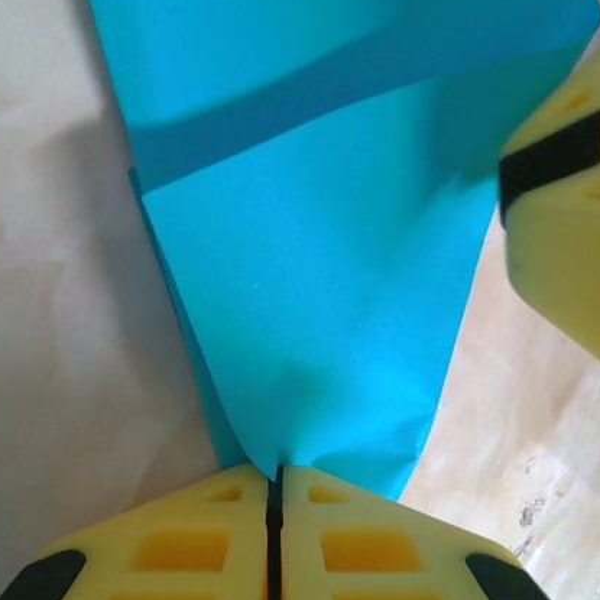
1. Give the straight-line distance between the teal paper sheet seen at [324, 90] and the tool tip.
6.4 centimetres
